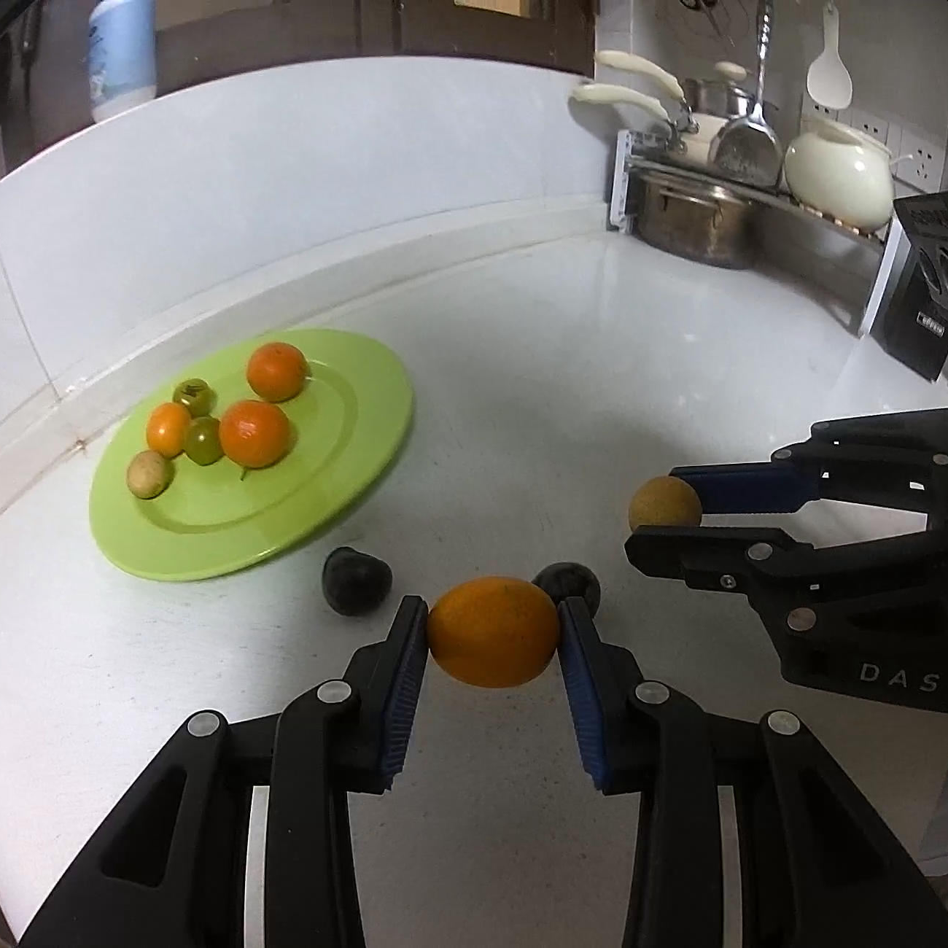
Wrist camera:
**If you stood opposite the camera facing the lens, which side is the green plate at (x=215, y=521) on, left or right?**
Right.

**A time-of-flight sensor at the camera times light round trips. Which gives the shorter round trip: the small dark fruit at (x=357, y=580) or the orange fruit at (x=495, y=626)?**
The orange fruit.

